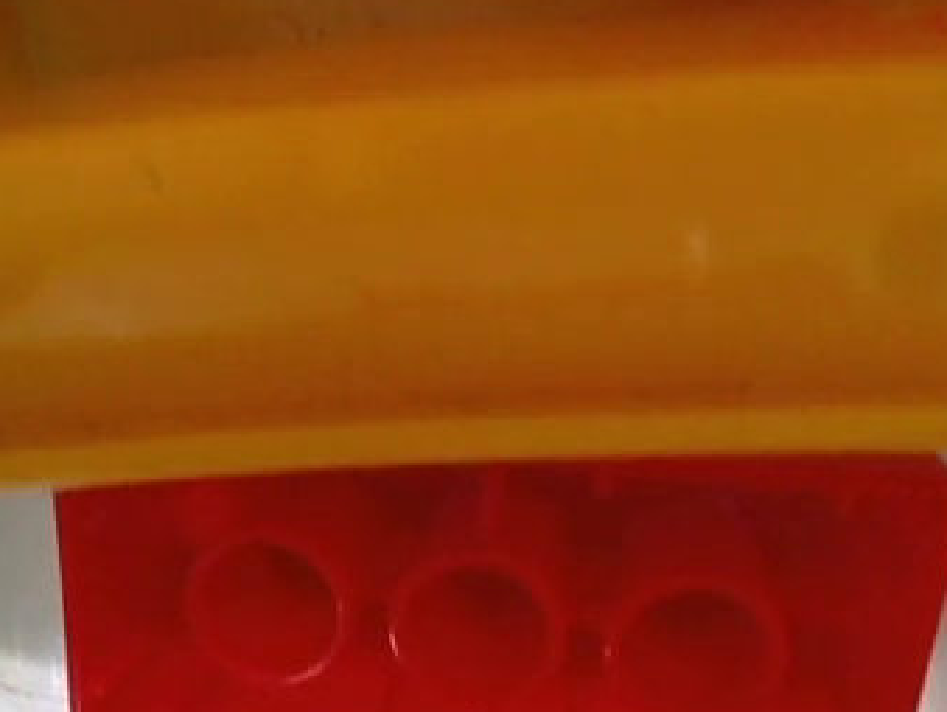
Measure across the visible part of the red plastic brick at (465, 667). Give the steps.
Actual size ≈ 6.8 cm
Opposite edges: (71, 667), (925, 667)
Size in pixels = 925 − 71 = 854 px
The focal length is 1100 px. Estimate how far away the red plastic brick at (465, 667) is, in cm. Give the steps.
Depth = focal length × actual size / size in pixels = 1100 × 6.8 / 854 = 8.8 cm
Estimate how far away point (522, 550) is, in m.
0.082
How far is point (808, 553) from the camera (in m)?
0.082
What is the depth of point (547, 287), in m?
0.055
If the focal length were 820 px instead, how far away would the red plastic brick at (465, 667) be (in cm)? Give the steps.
Depth = focal length × actual size / size in pixels = 820 × 6.8 / 854 = 6.5 cm
